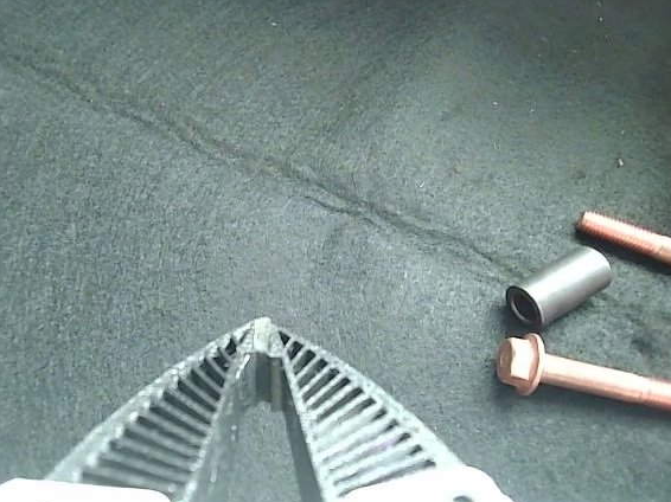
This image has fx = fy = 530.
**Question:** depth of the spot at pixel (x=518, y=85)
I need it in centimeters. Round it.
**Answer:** 25 cm

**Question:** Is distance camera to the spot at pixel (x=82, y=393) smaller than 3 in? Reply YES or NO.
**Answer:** NO

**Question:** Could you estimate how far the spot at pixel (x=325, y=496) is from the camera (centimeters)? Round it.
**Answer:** 8 cm

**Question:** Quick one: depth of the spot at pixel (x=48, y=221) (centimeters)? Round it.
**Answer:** 21 cm

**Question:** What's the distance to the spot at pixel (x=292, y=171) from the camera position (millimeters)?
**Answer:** 223 mm

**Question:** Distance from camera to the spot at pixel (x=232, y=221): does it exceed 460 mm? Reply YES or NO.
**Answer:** NO

